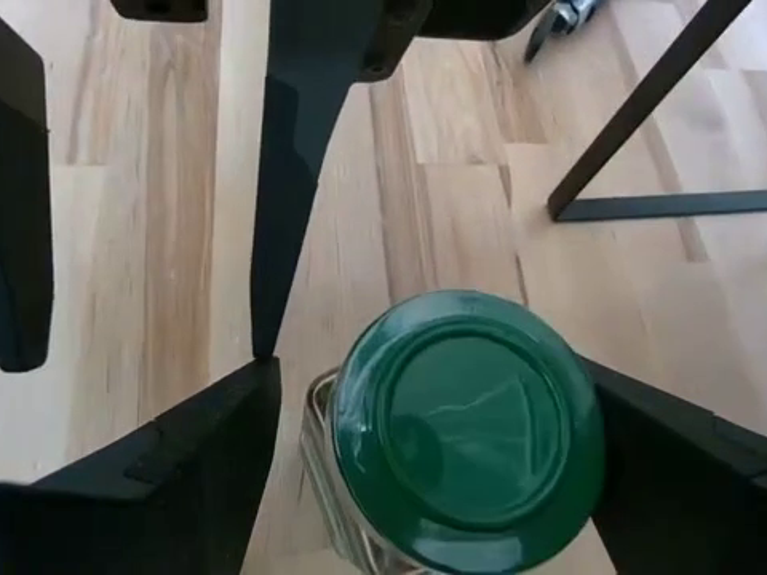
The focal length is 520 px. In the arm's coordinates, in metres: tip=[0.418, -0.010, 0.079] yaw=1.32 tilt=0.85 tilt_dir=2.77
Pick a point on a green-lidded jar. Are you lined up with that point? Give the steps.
Green-lidded jar: at (462, 419)
Spot straight below the gripper: (420, 376)
Error right in the picture ≈ 0.001 m
Error up in the picture ≈ -0.015 m
Picture right, in the arm's axes = (cos(yaw), sin(yaw)) = (cos(1.32), sin(1.32)) = (0.248, 0.969)
Picture up, in the arm's axes = (-sin(yaw), cos(yaw)) = (-0.969, 0.248)
Move = error right × picture right + error up × picture up = 0.001 × (0.248, 0.969) + (-0.015) × (-0.969, 0.248) = (0.015, -0.003) m
Goal = tip + move = (0.418, -0.010) + (0.015, -0.003) = (0.433, -0.013) m
Distance to move = √(0.015² + (-0.003)²) = 0.015 m
Lined up (within 0.02 m)? 0.015 < 0.02, so yes
